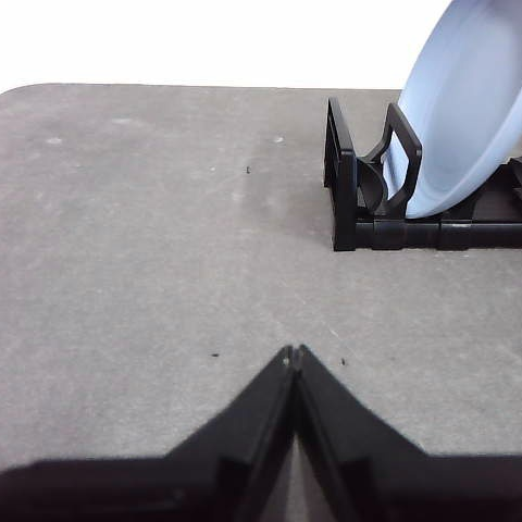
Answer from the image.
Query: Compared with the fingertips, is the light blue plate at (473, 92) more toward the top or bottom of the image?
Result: The light blue plate at (473, 92) is nearer the top of the image than the fingertips.
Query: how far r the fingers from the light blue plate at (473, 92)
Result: Measured from the fingertips, the light blue plate at (473, 92) is 0.335 m away.
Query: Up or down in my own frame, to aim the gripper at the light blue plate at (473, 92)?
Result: To aim directly at the light blue plate at (473, 92), the end effector must shift, in its own frame, up.
